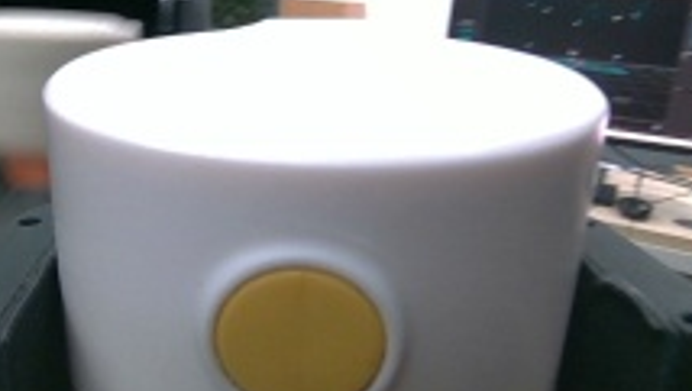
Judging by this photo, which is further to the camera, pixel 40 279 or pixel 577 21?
pixel 577 21

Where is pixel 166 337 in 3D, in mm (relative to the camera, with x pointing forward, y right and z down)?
(65, -17, 14)

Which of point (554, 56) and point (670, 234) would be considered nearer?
point (670, 234)

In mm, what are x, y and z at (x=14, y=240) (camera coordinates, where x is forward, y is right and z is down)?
(85, -43, 6)

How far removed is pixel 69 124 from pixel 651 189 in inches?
66.17

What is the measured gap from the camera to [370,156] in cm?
6.0

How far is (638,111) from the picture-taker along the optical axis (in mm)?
1619

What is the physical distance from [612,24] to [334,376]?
5.546 ft

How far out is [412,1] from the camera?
3219 millimetres

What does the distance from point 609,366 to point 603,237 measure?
0.69 inches

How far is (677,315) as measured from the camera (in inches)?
3.05

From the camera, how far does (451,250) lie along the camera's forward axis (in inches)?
2.52

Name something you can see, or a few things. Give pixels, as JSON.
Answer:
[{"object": "white lid", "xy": [321, 124]}]

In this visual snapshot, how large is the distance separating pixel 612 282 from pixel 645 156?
1804 mm

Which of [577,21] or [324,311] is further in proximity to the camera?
[577,21]

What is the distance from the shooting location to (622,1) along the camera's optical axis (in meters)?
1.598

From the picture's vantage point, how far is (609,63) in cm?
162.5

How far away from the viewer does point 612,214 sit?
1.446 meters
